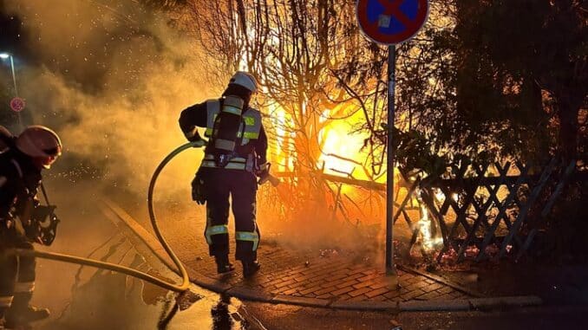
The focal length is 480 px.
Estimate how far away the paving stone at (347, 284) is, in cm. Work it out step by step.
Edges: (336, 286), (358, 280)
True size ~ 22.7 cm
Apparent size = sqrt((358 - 336)**2 + (286 - 280)**2) = 23 px
Distance = focal length * true size / apparent size = 480 * 22.7 / 23 = 473.7 cm
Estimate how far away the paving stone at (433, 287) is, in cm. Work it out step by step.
Edges: (425, 290), (440, 284)
True size ~ 15.5 cm
Apparent size = sqrt((440 - 425)**2 + (290 - 284)**2) = 16 px
Distance = focal length * true size / apparent size = 480 * 15.5 / 16 = 465.0 cm
